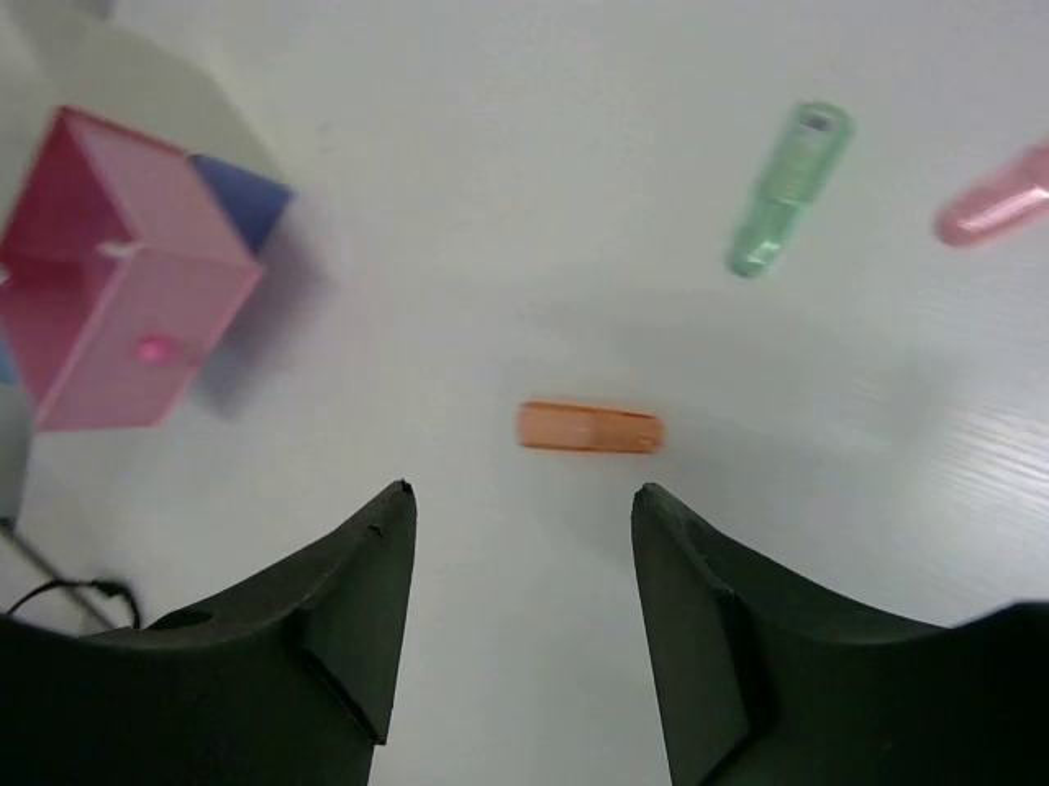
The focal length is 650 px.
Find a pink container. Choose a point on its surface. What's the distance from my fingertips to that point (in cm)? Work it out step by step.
Where the fingertips would meet: pixel (524, 494), depth ≈ 14.9 cm
Pink container: pixel (133, 271), depth ≈ 33.6 cm
Forward = object depth − fingertip depth = 33.6 − 14.9 = 18.7 cm
Right of the fingertips ≈ -20.9 cm
Down from the fingertips ≈ -9.0 cm
Straight-line distance = √(forward² + right² + down²) = √(18.7² + (-20.9)² + (-9.0)²) = 29.5 cm
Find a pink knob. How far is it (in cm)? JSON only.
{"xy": [158, 351], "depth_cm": 38.1}
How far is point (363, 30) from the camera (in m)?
0.463
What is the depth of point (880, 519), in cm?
29.1
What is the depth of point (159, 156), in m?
0.396
